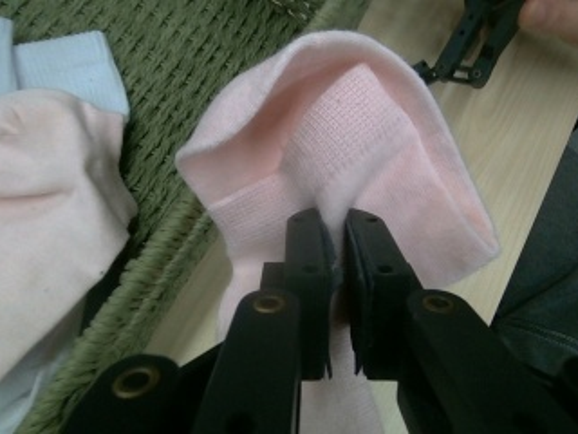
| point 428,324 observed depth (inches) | 2.6 |
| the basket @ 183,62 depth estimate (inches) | 10.1 |
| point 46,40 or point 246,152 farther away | point 46,40 |
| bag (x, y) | Bag not visible |
